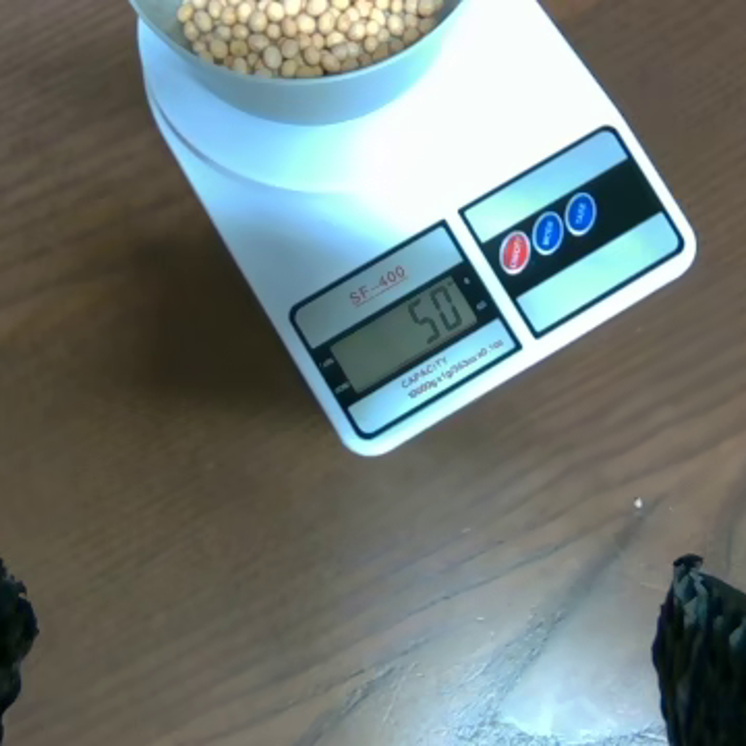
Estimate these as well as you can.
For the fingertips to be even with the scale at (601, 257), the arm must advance 0.170 m.
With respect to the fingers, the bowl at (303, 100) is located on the left.
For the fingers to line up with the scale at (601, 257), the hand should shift 0.094 m to the right.
